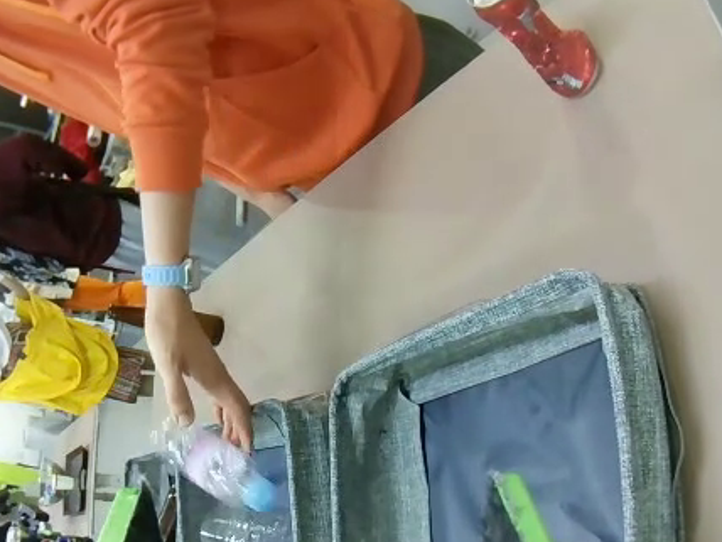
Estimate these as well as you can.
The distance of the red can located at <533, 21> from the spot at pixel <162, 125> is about 14.2 inches.
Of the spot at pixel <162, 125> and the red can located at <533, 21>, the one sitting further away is the spot at pixel <162, 125>.
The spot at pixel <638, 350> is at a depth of 13.4 inches.
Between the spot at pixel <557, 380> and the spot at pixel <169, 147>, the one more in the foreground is the spot at pixel <557, 380>.
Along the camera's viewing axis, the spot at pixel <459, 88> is 24.7 inches out.
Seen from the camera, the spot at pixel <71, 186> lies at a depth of 80.7 inches.
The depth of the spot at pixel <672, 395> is 14.6 inches.
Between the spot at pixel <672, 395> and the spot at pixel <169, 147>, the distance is 19.5 inches.
